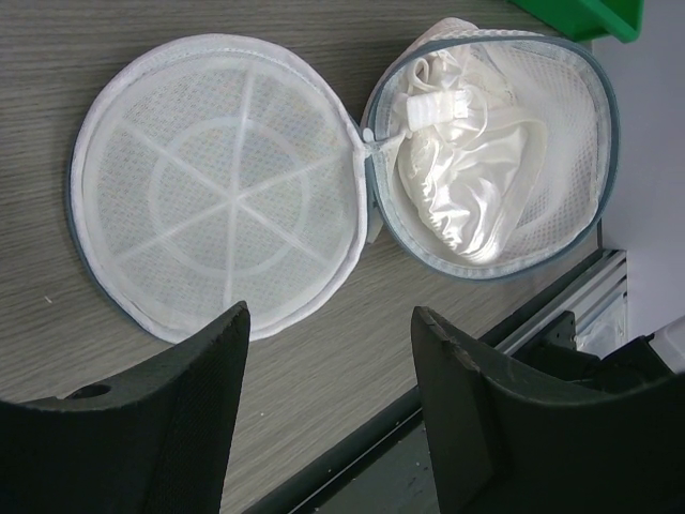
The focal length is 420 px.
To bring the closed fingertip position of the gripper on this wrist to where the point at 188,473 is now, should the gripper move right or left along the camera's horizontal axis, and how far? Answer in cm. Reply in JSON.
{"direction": "left", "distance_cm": 2.8}

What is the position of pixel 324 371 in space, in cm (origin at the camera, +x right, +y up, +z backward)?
(-1.4, -8.1, -30.6)

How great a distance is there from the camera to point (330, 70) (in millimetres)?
285

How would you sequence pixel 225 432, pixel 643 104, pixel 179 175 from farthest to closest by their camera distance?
pixel 643 104 > pixel 179 175 > pixel 225 432

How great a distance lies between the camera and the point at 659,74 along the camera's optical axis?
56.7cm

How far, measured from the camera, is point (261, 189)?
0.805ft

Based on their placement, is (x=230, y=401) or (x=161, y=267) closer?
(x=230, y=401)

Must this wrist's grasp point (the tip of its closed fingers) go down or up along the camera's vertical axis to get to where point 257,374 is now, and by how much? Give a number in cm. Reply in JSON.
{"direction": "down", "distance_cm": 5.6}

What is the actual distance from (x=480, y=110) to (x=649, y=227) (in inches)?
20.55

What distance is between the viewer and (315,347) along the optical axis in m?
0.299

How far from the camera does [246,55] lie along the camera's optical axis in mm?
207

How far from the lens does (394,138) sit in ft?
0.829

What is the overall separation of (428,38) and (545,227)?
0.158 meters

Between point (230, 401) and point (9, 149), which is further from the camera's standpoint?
point (9, 149)

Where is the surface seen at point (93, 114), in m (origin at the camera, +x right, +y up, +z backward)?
(-0.112, 0.065, -0.186)

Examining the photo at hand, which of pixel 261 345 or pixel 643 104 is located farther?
pixel 643 104

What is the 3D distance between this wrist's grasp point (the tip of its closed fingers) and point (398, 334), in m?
0.213

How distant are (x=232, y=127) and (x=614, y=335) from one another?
697mm

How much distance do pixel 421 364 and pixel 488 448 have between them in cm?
5.4

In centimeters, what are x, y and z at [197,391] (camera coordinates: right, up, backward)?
(-3.1, -2.8, -8.9)

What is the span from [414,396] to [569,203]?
0.209 metres

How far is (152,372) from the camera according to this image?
0.083m

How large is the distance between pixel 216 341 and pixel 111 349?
0.145 metres

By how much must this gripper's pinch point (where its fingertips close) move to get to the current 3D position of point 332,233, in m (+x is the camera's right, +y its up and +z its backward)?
(-0.004, 0.034, -0.111)

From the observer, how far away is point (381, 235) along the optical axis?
0.329 m

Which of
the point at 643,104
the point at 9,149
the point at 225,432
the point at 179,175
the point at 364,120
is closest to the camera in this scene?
the point at 225,432

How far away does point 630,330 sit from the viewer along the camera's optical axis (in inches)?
27.83
